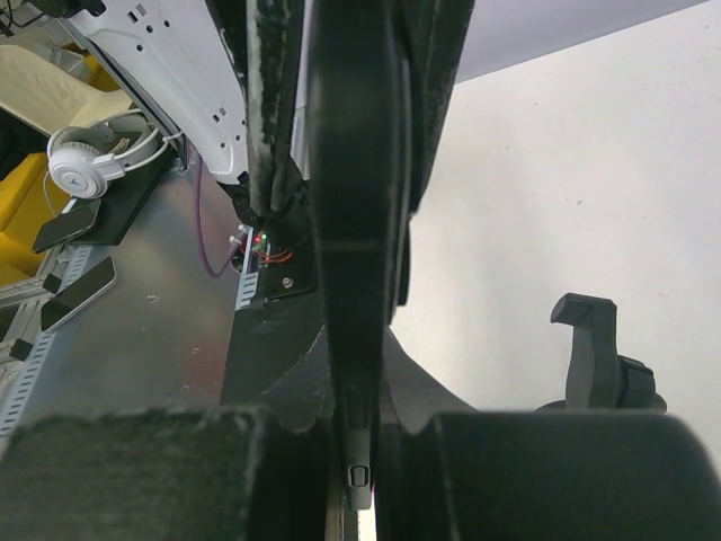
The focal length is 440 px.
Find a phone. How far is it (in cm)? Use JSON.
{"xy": [101, 276], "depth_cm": 70.7}
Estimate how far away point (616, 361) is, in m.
0.185
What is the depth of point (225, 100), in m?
0.432
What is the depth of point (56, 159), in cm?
74.9
